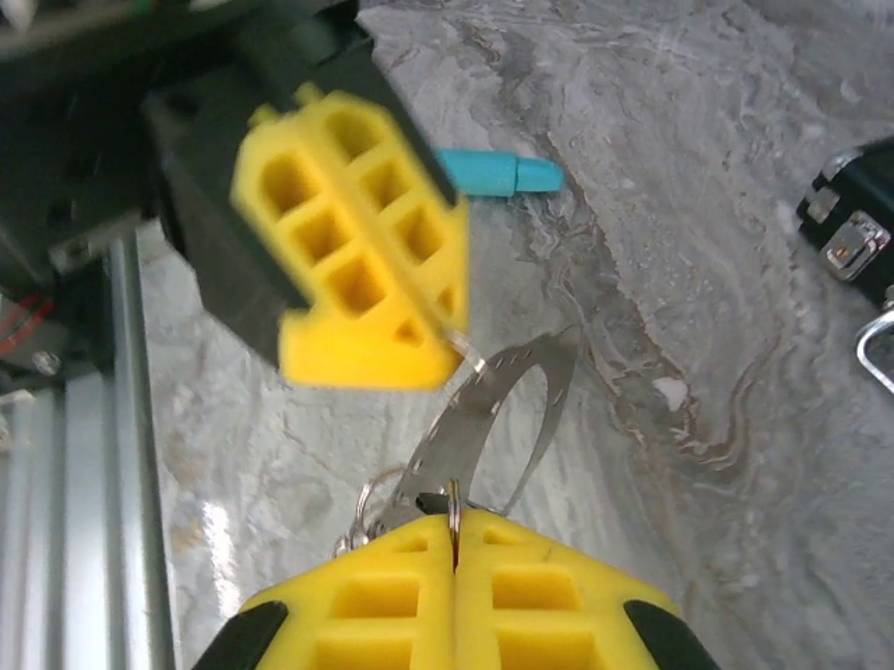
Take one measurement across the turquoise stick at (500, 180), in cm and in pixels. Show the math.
Physical size ≈ 3.3 cm
Edge pixels: (500, 151), (500, 197)
Size in the image = 197 − 151 = 46 px
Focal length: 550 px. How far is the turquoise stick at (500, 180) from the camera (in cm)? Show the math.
Distance = focal length × physical size ÷ size in the image = 550 × 3.3 ÷ 46 = 39.5 cm
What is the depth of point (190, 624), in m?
0.26
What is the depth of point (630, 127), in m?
0.46
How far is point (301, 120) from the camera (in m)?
0.11
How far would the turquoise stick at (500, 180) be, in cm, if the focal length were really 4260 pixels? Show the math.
Distance = focal length × physical size ÷ size in the image = 4260 × 3.3 ÷ 46 = 305.6 cm
